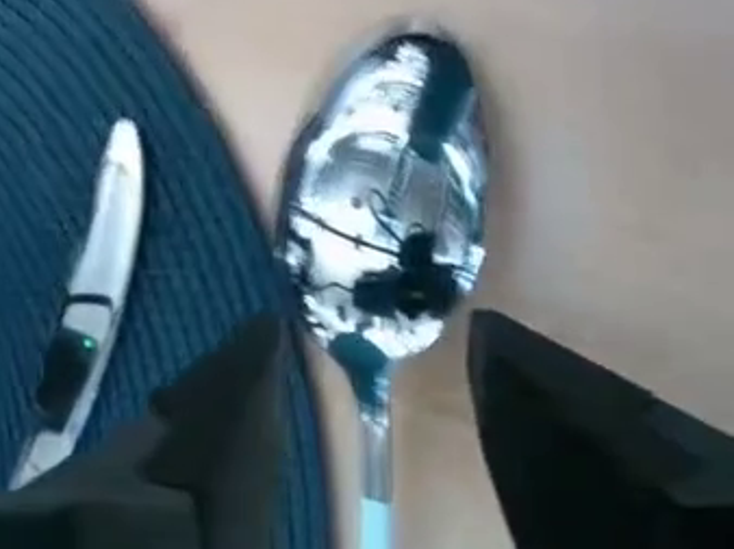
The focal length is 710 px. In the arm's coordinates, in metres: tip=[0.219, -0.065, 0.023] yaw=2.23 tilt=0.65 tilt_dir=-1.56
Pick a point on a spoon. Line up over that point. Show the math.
Spoon: at (385, 222)
Where the gripper would land: (418, 333)
Gap right in the picture ≈ -0.005 m
Gap up in the picture ≈ 0.019 m
Picture right, in the arm's axes = (cos(yaw), sin(yaw)) = (cos(2.23), sin(2.23)) = (-0.612, 0.790)
Picture up, in the arm's axes = (-sin(yaw), cos(yaw)) = (-0.790, -0.612)
Move = gap right × picture right + gap up × picture up = -0.005 × (-0.612, 0.790) + 0.019 × (-0.790, -0.612) = (-0.012, -0.016) m
Goal = tip + move = (0.219, -0.065) + (-0.012, -0.016) = (0.207, -0.081) m
Length of the move = √((-0.012)² + (-0.016)²) = 0.02000 m
Lined up to begin with (within 0.02 m)? 0.02000 ≥ 0.02, so no
